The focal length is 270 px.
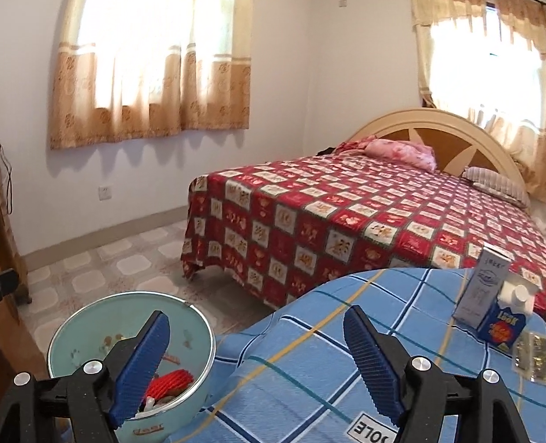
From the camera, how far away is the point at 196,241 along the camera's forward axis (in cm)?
119.5

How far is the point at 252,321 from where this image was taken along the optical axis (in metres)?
1.135

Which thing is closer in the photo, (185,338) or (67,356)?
(67,356)

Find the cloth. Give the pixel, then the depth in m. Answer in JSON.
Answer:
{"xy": [302, 392], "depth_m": 0.228}

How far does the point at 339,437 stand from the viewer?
0.600 ft

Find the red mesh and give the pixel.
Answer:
(170,383)

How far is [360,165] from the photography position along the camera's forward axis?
1.636m

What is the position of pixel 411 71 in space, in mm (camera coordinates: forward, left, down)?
(2065, -1339, -1445)

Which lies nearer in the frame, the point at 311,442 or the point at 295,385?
the point at 311,442

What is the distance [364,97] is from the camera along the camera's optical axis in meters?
2.443

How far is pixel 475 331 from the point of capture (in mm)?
321

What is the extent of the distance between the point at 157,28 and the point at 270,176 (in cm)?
129.4

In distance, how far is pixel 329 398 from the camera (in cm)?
22.5

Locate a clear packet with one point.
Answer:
(533, 357)

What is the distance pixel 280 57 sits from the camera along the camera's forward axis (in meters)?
2.287

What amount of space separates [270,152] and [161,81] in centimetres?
135.7

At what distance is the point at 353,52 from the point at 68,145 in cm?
267.7

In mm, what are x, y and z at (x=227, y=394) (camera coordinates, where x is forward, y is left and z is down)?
(228, 43, 172)

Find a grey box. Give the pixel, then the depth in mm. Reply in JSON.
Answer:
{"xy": [484, 287], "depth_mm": 316}

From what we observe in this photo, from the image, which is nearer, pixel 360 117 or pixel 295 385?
pixel 295 385

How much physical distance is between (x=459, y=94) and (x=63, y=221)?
10.742ft
